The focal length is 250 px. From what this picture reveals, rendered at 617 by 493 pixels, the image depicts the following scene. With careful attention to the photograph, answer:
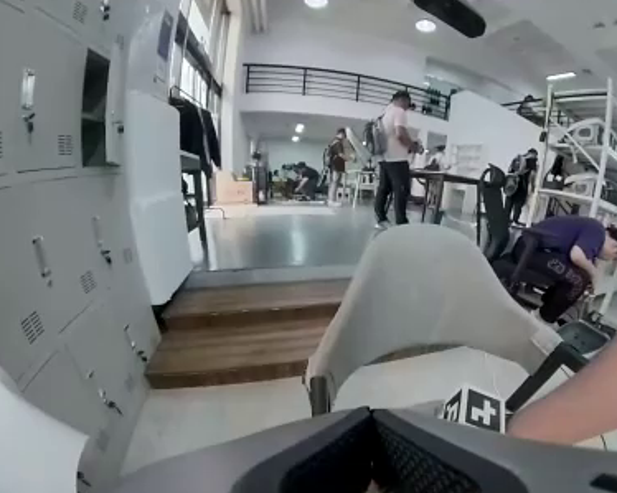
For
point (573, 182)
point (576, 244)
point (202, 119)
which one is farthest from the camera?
point (202, 119)

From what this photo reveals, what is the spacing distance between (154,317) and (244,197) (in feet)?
13.197

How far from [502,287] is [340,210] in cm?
405.1

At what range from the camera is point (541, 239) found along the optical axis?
105.5 cm

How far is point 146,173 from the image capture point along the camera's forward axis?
112.4cm

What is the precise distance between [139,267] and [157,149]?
0.596 m

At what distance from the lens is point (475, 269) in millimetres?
439

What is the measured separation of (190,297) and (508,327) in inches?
61.37

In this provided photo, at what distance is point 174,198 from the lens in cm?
140.6

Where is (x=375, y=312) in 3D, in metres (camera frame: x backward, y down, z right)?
(-0.442, 0.124, 0.124)

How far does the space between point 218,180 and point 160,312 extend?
4.046 meters

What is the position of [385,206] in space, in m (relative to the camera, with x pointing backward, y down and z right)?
(-2.831, -0.484, 0.882)

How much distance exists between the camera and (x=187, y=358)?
106.1cm

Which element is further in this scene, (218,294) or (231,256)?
(231,256)

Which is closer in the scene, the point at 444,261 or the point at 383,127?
the point at 444,261

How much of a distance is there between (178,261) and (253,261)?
51.5cm

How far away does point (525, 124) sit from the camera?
159.07 inches

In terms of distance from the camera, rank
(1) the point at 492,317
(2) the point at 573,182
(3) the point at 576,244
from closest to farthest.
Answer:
(1) the point at 492,317 → (3) the point at 576,244 → (2) the point at 573,182

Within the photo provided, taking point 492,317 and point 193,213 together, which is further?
point 193,213

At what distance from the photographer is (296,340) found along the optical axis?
118.5 centimetres

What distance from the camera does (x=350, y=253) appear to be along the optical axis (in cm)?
198.1

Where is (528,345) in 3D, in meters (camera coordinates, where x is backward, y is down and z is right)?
(-0.345, 0.188, 0.435)

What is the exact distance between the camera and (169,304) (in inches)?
54.16
